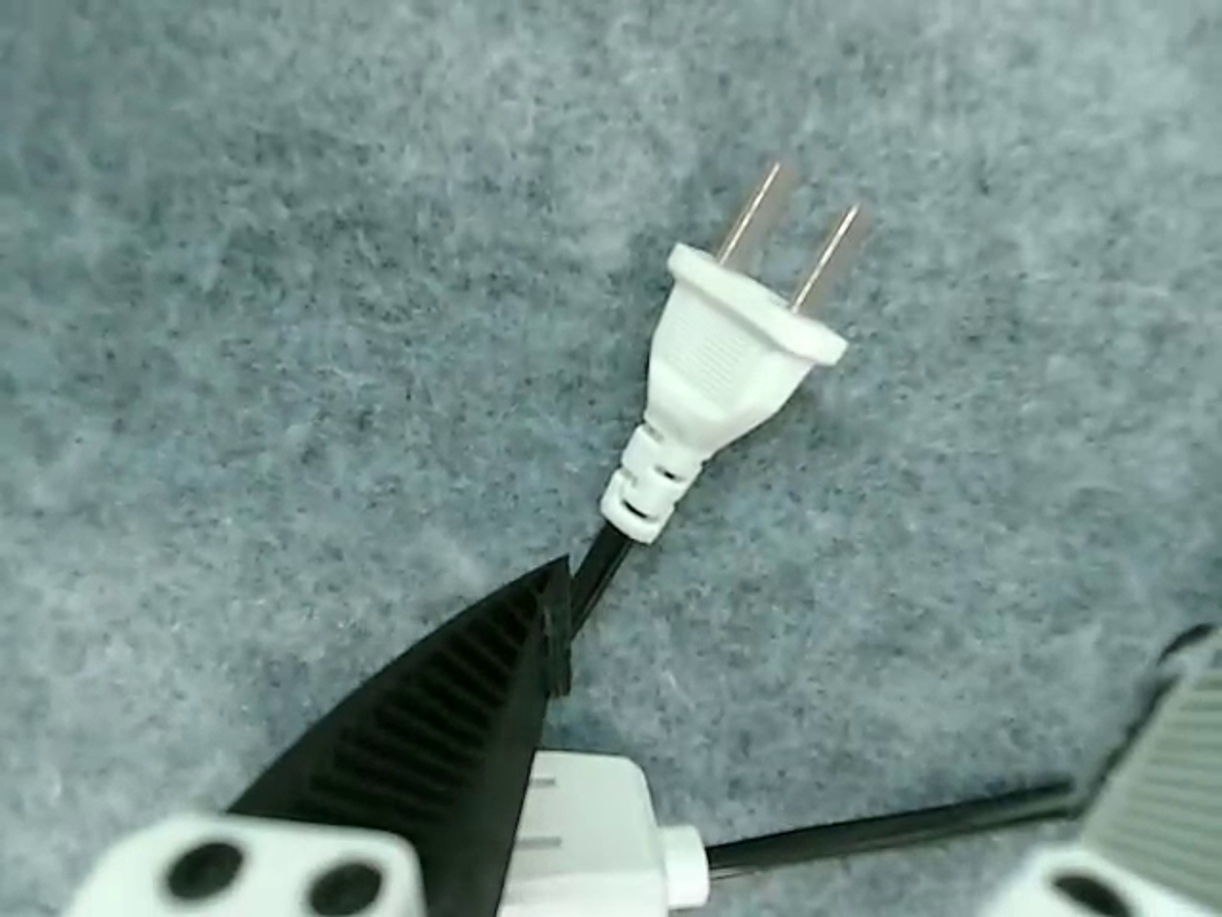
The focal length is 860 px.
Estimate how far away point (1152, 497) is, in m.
0.126
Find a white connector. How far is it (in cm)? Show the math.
Pixel: (736, 348)
Edges: (668, 298), (776, 409)
Apparent span = √((776 − 668)² + (409 − 298)²) = 155 px
Real span ≈ 2.1 cm
Distance = focal length × real span / apparent span = 860 × 2.1 / 155 = 11.7 cm
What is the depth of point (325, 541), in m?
0.131
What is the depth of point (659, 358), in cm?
11.6
